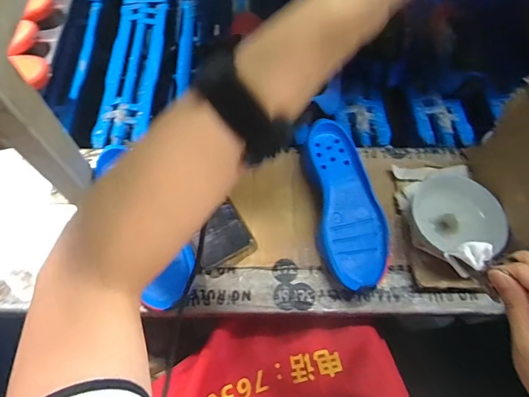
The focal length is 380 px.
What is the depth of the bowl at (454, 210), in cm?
49.7
